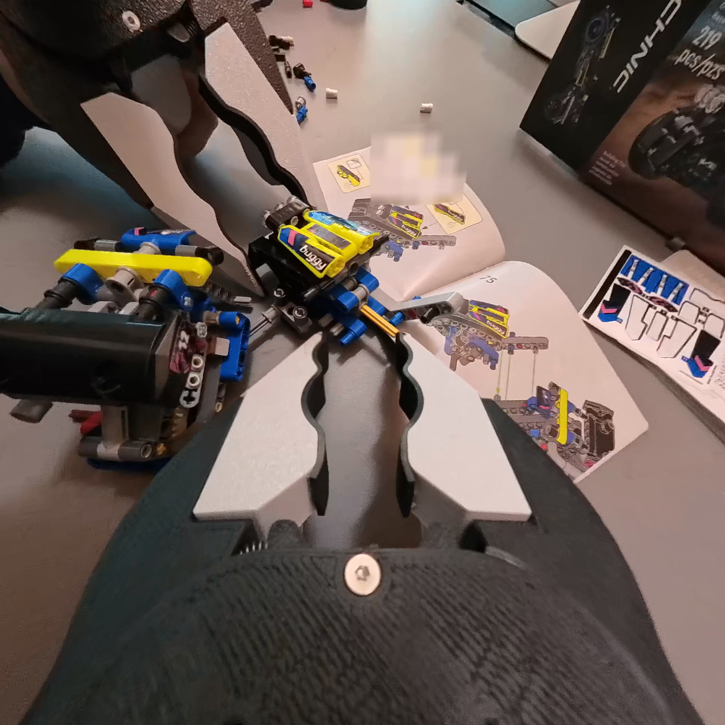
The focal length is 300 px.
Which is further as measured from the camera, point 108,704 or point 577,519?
point 577,519

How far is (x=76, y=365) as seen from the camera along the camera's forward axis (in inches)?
3.47

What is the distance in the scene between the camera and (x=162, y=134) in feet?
0.445

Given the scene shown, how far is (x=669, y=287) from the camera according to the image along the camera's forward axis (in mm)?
207

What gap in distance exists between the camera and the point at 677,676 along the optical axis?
127 millimetres

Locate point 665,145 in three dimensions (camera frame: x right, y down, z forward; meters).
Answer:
(0.198, -0.142, 0.199)

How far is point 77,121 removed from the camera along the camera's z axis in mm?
124

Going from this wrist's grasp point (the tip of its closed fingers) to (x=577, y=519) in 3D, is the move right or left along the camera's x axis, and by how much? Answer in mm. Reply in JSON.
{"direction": "right", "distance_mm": 44}

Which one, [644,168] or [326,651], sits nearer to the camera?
[326,651]

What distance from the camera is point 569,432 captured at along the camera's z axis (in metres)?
0.162

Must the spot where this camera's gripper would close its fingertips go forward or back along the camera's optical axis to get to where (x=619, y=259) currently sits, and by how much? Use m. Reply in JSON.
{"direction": "forward", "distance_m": 0.064}

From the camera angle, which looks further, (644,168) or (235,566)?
(644,168)

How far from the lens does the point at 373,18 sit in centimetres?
32.2

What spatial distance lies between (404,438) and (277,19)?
439 mm

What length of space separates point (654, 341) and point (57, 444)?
329mm

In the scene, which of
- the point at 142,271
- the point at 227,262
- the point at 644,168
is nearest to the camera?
the point at 142,271

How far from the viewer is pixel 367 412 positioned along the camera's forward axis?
0.161 m

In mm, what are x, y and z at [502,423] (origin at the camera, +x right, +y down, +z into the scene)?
(39, 17, 84)

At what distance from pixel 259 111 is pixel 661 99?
244 millimetres

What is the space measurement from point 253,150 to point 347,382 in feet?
0.486

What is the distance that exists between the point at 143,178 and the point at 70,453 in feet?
0.428

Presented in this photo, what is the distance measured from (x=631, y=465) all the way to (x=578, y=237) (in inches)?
6.25

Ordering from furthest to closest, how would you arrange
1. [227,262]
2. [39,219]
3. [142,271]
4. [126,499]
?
[39,219]
[227,262]
[126,499]
[142,271]

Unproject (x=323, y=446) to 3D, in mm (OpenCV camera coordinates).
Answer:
(-10, 21, 78)

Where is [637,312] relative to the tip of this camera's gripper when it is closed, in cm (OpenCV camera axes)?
(17.7, -1.8, 4.3)

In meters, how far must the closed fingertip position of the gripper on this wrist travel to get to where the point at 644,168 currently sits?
0.240

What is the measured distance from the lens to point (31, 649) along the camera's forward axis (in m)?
0.115
